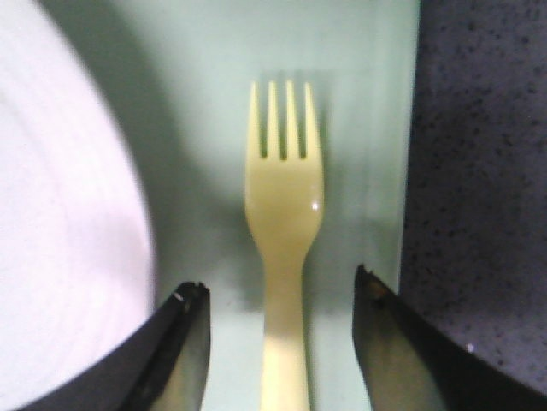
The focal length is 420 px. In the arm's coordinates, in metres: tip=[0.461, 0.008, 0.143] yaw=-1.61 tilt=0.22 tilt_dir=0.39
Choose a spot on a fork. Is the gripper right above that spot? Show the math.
Fork: pixel (283, 257)
Going straight down, the gripper lands at: (287, 279)
Gap right in the picture ≈ -0.001 m
Gap up in the picture ≈ 0.007 m
Picture right, in the arm's axes = (cos(yaw), sin(yaw)) = (cos(-1.61), sin(-1.61)) = (-0.039, -0.999)
Picture up, in the arm's axes = (-sin(yaw), cos(yaw)) = (0.999, -0.039)
Move = gap right × picture right + gap up × picture up = -0.001 × (-0.039, -0.999) + 0.007 × (0.999, -0.039) = (0.007, 0.001) m
Goal = tip + move = (0.461, 0.008) + (0.007, 0.001) = (0.468, 0.009) m
Length of the move = √(0.007² + 0.001²) = 0.007 m
Lined up (within 0.02 m)? 0.007 < 0.02, so yes
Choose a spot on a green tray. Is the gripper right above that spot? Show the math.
Green tray: pixel (359, 128)
Going straight down, the gripper lands at: (287, 279)
Gap right in the picture ≈ 0.023 m
Gap up in the picture ≈ 0.049 m
Picture right, in the arm's axes = (cos(yaw), sin(yaw)) = (cos(-1.61), sin(-1.61)) = (-0.039, -0.999)
Picture up, in the arm's axes = (-sin(yaw), cos(yaw)) = (0.999, -0.039)
Move = gap right × picture right + gap up × picture up = 0.023 × (-0.039, -0.999) + 0.049 × (0.999, -0.039) = (0.048, -0.025) m
Goal = tip + move = (0.461, 0.008) + (0.048, -0.025) = (0.509, -0.017) m
Length of the move = √(0.048² + (-0.025)²) = 0.054 m
Lined up (within 0.02 m)? 0.054 ≥ 0.02, so no
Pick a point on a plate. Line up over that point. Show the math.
Plate: pixel (60, 223)
Going straight down, the gripper lands at: (287, 279)
Gap right in the picture ≈ -0.078 m
Gap up in the picture ≈ 0.019 m
Picture right, in the arm's axes = (cos(yaw), sin(yaw)) = (cos(-1.61), sin(-1.61)) = (-0.039, -0.999)
Picture up, in the arm's axes = (-sin(yaw), cos(yaw)) = (0.999, -0.039)
Move = gap right × picture right + gap up × picture up = -0.078 × (-0.039, -0.999) + 0.019 × (0.999, -0.039) = (0.022, 0.077) m
Goal = tip + move = (0.461, 0.008) + (0.022, 0.077) = (0.483, 0.085) m
Length of the move = √(0.022² + 0.077²) = 0.080 m
Lined up to begin with (within 0.02 m)? 0.080 ≥ 0.02, so no
